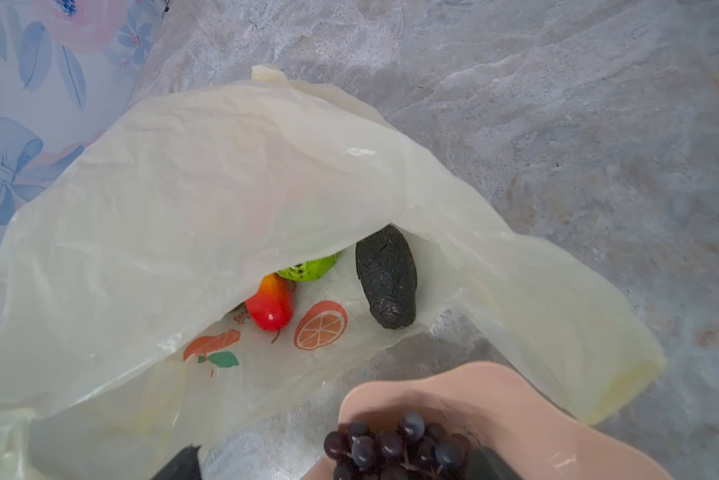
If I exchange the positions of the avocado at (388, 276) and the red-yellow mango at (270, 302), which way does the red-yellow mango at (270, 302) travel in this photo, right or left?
right
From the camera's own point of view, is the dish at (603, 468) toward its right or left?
right
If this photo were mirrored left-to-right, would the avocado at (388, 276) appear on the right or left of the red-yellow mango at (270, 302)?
left
